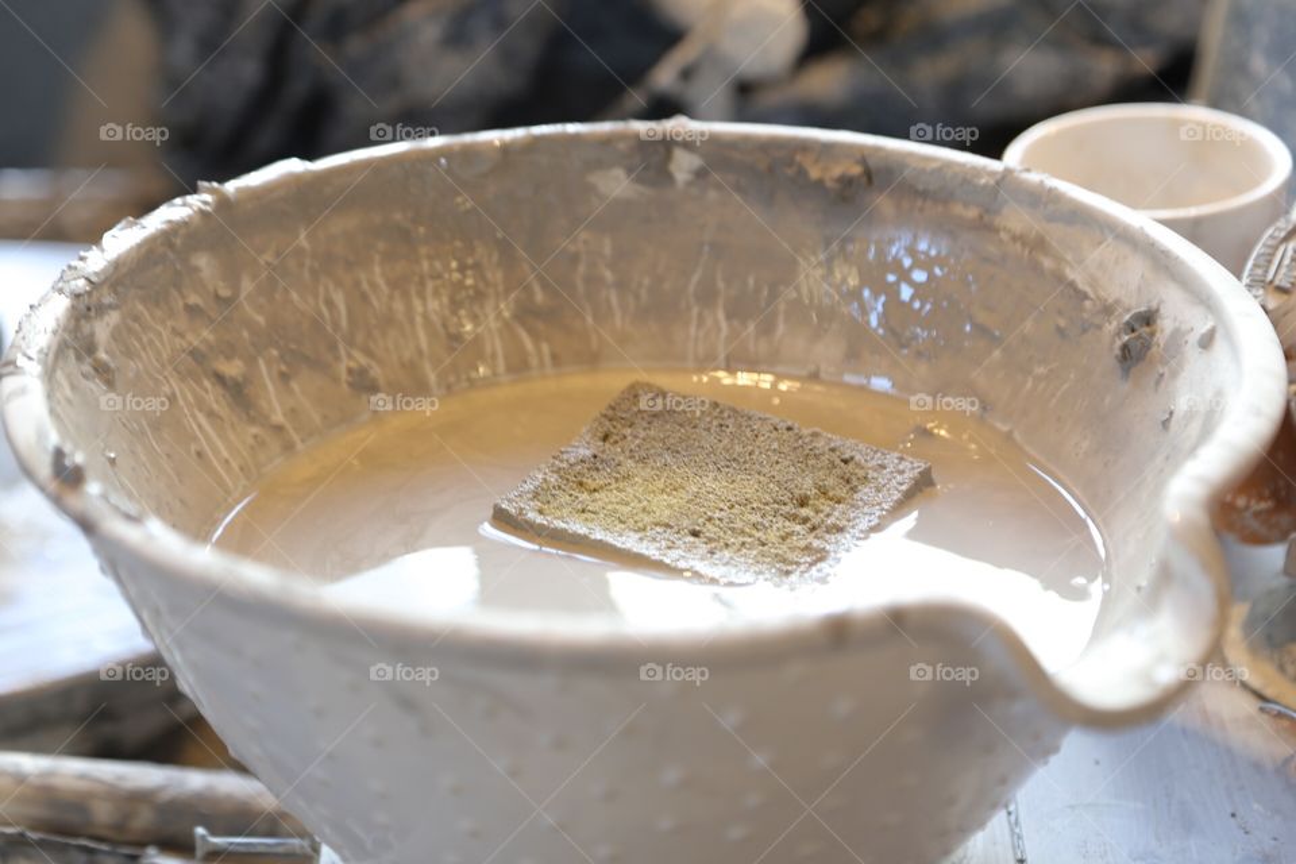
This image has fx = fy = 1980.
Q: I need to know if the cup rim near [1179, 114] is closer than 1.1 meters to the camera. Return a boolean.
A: true
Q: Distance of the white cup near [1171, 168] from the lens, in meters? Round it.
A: approx. 0.64 meters
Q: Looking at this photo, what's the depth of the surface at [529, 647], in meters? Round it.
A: approx. 0.37 meters
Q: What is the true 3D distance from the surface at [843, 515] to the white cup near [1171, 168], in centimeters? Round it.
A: approx. 19 centimeters
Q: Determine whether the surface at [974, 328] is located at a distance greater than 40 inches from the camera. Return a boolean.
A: false
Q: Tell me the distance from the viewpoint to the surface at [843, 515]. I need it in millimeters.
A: approx. 535 millimeters
